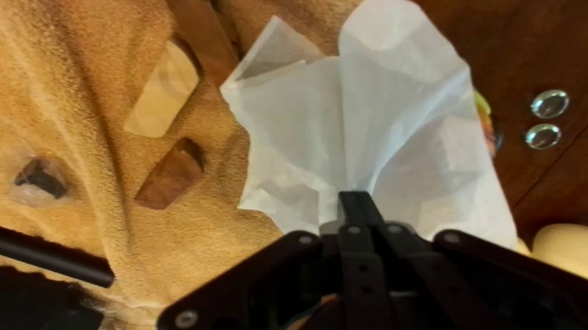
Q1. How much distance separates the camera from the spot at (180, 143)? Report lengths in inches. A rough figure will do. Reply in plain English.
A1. The spot at (180, 143) is at a depth of 10 inches.

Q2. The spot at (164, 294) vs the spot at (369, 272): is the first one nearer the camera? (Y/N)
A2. N

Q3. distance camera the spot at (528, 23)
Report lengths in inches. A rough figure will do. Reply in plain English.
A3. As far as I can tell, the spot at (528, 23) is 7 inches from the camera.

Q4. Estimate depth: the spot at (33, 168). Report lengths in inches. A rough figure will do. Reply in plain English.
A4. The distance between the camera and the spot at (33, 168) comes out to 11 inches.

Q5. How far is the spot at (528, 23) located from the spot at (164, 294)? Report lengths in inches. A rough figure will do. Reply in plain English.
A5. In the real scene, the spot at (528, 23) and the spot at (164, 294) are separated by 16 inches, point to point.

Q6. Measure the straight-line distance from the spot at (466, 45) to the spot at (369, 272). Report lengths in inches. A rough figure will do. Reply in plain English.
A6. In the real scene, the spot at (466, 45) and the spot at (369, 272) are separated by 6 inches, point to point.

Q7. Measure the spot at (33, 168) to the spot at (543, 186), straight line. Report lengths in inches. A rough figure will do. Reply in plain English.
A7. The estimated distance from the spot at (543, 186) to the spot at (33, 168) is 16 inches.

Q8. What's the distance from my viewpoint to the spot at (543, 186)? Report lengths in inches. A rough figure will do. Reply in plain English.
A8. The spot at (543, 186) lies at roughly 10 inches from the camera.

